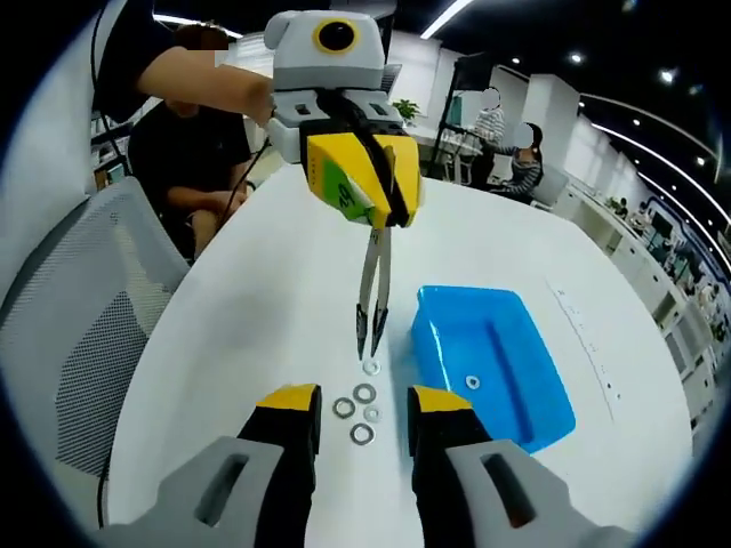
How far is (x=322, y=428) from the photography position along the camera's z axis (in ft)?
0.52

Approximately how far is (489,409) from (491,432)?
23 millimetres

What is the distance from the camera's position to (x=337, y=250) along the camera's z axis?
33.1cm

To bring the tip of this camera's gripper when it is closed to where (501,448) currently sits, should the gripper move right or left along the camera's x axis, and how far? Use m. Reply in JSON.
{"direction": "right", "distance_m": 0.037}

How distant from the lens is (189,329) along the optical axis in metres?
0.20

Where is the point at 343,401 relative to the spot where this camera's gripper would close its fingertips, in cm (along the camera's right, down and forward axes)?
(-2.4, 3.9, 5.2)

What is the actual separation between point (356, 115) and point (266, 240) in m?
0.26

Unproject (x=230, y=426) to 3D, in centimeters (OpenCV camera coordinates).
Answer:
(-10.9, 11.7, 14.0)

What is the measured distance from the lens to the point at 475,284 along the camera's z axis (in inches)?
12.46

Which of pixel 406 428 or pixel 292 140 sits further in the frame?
pixel 406 428

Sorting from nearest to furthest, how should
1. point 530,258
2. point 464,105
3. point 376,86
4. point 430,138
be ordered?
point 376,86
point 530,258
point 464,105
point 430,138

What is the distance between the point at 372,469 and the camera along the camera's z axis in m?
0.14

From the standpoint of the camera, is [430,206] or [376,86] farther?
[430,206]

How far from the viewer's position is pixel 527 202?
1583mm

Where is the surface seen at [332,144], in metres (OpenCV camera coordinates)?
(-0.014, -0.054, 0.086)

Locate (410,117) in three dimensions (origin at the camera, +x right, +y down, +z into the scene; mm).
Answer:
(530, -2011, 2493)

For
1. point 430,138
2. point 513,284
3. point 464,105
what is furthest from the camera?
point 430,138

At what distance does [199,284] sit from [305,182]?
0.37m

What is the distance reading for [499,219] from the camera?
52.8 cm

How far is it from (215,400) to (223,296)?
0.407 ft

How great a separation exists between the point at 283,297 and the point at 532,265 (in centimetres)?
43.6

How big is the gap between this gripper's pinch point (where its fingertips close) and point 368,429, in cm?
6.7

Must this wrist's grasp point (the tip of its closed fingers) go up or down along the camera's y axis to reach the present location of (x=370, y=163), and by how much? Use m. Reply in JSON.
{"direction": "up", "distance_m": 0.105}

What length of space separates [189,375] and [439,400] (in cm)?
21.0

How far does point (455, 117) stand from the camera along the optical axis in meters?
1.41

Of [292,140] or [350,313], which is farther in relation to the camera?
[350,313]

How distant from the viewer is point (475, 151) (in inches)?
71.43
